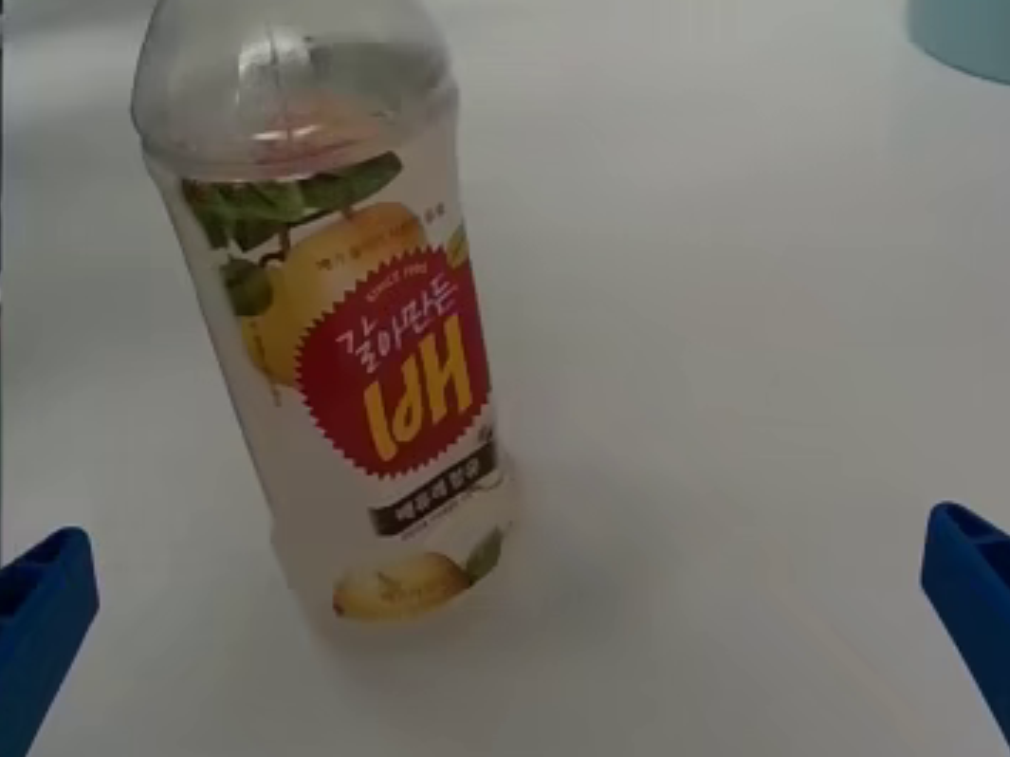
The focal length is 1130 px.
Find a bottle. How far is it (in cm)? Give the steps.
Position in the image: (300, 126)
Edges: (180, 236), (453, 146)
Span in the image = sqrt((453 - 180)**2 + (236 - 146)**2) = 287 px
Real span ~ 5.9 cm
Depth = focal length * real span / span in the image = 1130 * 5.9 / 287 = 23.2 cm
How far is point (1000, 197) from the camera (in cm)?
43.1
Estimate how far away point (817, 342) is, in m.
0.371
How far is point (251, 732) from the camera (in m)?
0.272
